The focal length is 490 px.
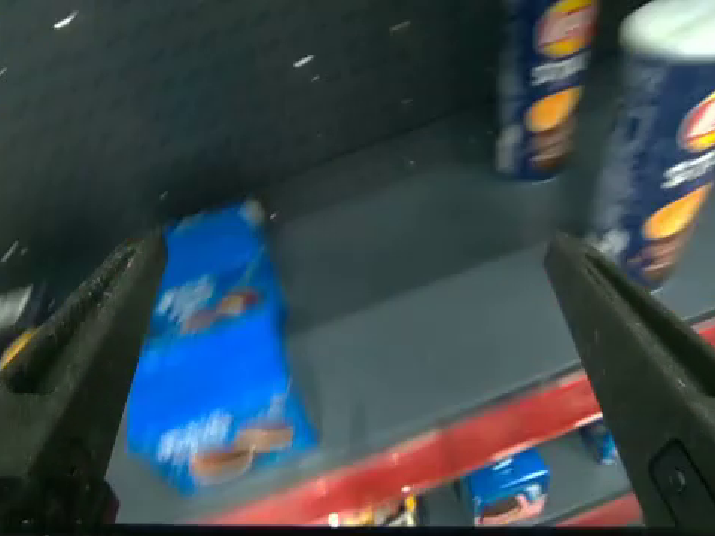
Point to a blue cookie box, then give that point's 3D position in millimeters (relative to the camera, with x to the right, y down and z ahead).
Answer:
[213,358], at (-92, 58, 304)

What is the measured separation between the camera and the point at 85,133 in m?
0.396

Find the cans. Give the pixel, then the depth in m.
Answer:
(675,149), 0.310 m

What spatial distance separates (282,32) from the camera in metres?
0.412

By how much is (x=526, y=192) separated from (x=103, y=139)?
40.2 cm

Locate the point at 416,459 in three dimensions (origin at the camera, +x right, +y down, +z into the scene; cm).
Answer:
(4.0, 13.1, 33.6)

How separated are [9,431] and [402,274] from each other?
1.303 ft

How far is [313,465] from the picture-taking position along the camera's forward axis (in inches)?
13.32

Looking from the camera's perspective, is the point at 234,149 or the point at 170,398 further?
the point at 234,149

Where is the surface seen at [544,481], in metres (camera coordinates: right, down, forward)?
(0.224, 0.258, 0.601)

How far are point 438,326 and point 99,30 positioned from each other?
0.354m

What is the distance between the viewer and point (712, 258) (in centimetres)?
41.9

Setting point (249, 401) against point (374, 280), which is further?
point (374, 280)

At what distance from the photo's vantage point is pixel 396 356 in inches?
15.48

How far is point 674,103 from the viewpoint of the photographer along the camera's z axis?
0.291m

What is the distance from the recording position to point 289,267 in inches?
18.92

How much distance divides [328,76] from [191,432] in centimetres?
33.3

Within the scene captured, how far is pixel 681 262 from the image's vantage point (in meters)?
0.419
